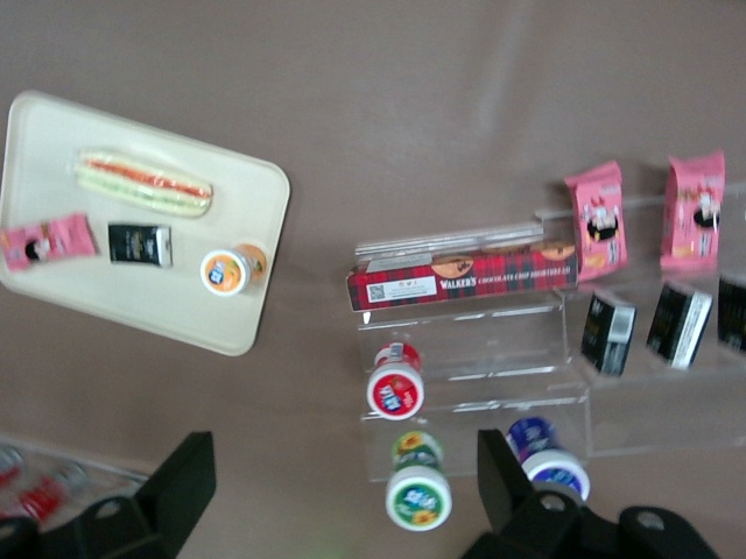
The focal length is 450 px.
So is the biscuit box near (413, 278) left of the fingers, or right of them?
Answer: Right
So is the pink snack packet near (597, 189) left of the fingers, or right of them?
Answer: Right
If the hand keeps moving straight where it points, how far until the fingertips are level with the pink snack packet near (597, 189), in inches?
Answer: 13.7 in
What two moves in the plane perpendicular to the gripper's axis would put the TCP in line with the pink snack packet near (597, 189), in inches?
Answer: 9.7 in right; 4.3 in up
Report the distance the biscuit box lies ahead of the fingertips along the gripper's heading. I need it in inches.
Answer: 12.7 in
